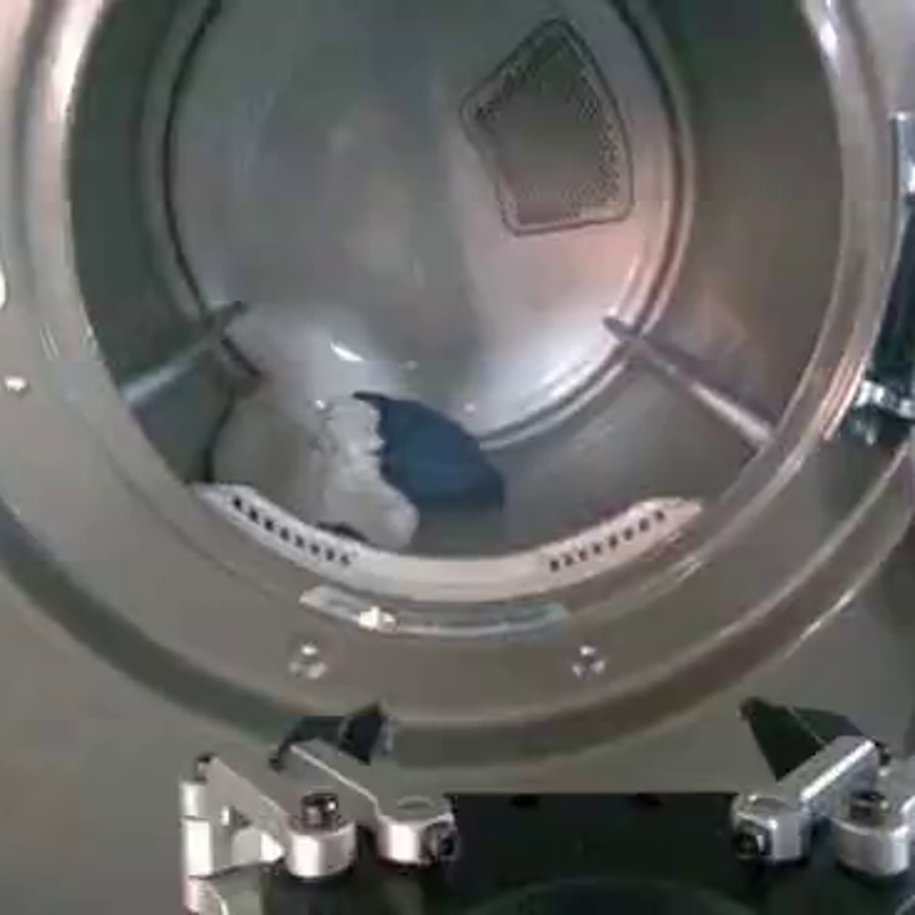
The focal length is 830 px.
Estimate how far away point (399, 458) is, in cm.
7.9
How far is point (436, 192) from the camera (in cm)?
8.5
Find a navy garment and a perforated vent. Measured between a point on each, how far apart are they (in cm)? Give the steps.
Navy garment: pixel (436, 466), depth: about 8.0 cm
Perforated vent: pixel (543, 115), depth: about 8.3 cm
Difference in the image plane: about 3.7 cm
Depth difference = 8.3 - 8.0 = 0.3 cm
Distance = sqrt(difference in the image plane^2 + depth difference^2) = sqrt(3.7^2 + 0.3^2) = 3.7 cm
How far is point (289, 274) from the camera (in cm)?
8.6
